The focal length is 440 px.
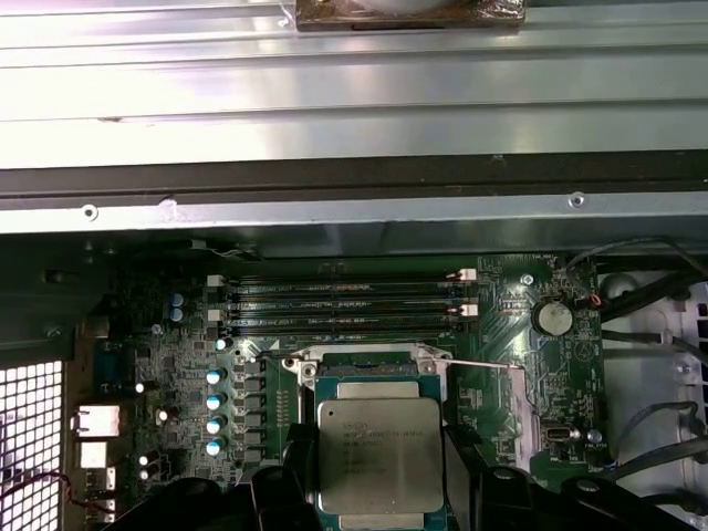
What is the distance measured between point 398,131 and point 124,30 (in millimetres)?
211

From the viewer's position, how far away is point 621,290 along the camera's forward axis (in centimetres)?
27.9

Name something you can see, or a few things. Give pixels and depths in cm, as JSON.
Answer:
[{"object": "coin battery", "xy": [552, 320], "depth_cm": 25.9}, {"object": "cpu", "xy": [378, 454], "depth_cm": 15.1}]

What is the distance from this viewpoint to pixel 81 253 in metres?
0.203

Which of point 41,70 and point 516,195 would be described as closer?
point 516,195

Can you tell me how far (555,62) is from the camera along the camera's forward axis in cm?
29.9

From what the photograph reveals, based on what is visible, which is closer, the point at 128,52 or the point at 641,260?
the point at 641,260

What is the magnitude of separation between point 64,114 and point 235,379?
0.734 feet

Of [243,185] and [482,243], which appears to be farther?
[482,243]

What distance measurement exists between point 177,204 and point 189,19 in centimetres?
25.8

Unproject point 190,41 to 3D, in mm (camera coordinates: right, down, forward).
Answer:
(-116, -164, 309)

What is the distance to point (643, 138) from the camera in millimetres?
291

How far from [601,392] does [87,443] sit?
295mm

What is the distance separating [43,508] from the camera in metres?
0.216

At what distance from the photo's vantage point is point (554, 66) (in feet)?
0.980

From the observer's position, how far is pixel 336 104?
302mm

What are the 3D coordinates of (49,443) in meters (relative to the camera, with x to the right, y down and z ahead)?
(-0.155, 0.087, 0.220)

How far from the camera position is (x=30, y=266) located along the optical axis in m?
0.175
